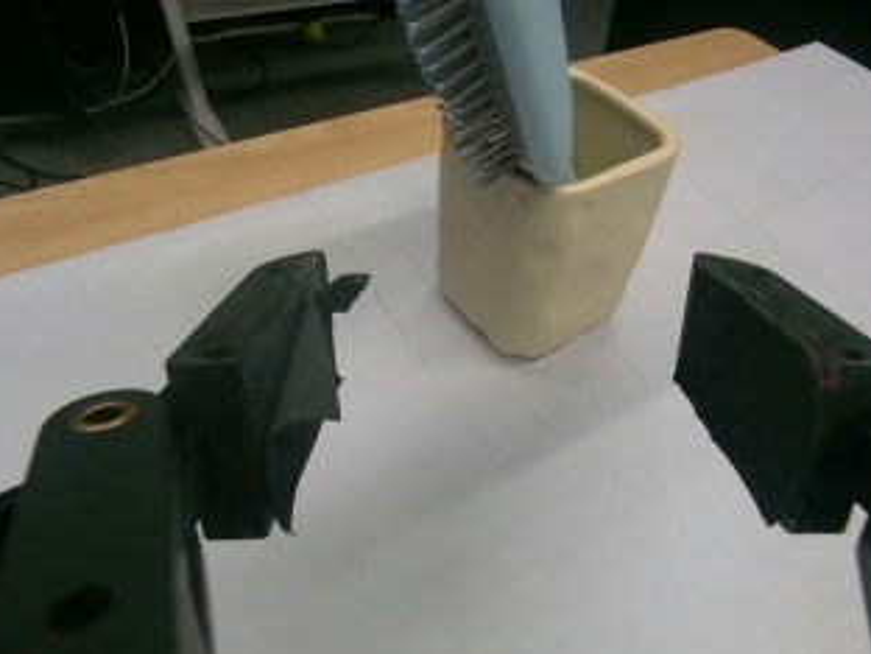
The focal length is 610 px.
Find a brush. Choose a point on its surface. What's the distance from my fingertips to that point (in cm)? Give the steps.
Where the fingertips would meet: pixel (504, 309), depth ≈ 10.8 cm
Brush: pixel (487, 43), depth ≈ 16.9 cm
Ahead = object depth - fingertip depth = 16.9 - 10.8 = 6.1 cm
Right of the fingertips ≈ -0.2 cm
Down from the fingertips ≈ -7.7 cm
Total distance = √(ahead² + right² + down²) = √(6.1² + (-0.2)² + (-7.7)²) = 9.8 cm
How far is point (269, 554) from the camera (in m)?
0.234
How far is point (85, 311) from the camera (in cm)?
30.2
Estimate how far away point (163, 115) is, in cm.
160.7
